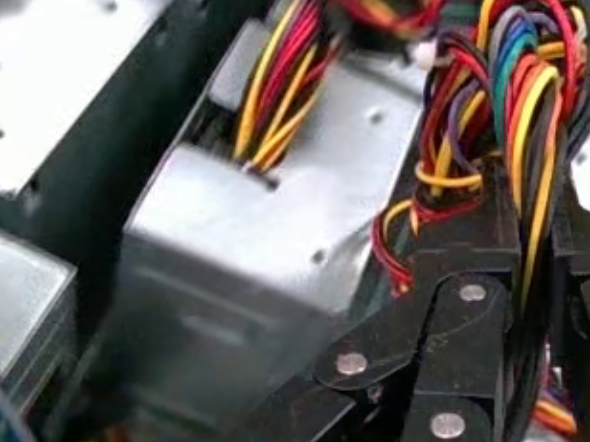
Prompt: What distance is the metal box at (228, 257) from the camera at in inches? Reply in plain English.
Response: The estimated depth of the metal box at (228, 257) from the camera is 8.7 inches.

Prompt: Tell me: point (454, 406) or point (83, 190), which is nearer the camera? Reply in plain English.
Response: From the camera's viewpoint, the closer of point (454, 406) and point (83, 190) is point (454, 406).

Prompt: What's the camera's distance to point (458, 276) in inches? Reply in plain English.
Response: Point (458, 276) is at a depth of 4.7 inches.

